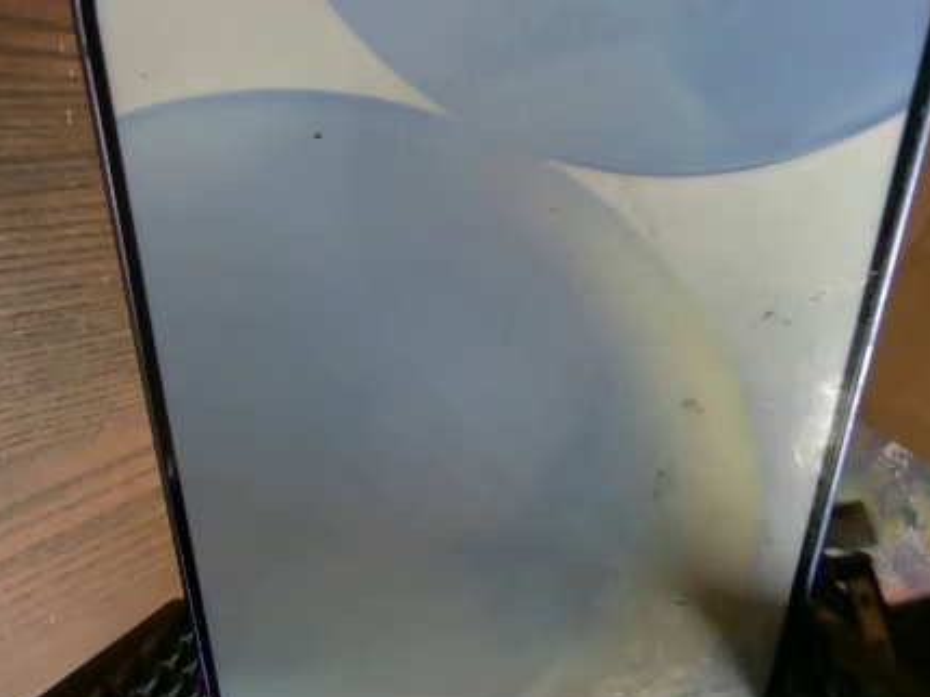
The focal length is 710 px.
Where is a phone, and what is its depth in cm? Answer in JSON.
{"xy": [509, 224], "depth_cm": 6.7}
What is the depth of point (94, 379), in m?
0.208
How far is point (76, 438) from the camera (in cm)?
21.5
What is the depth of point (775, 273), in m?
0.069
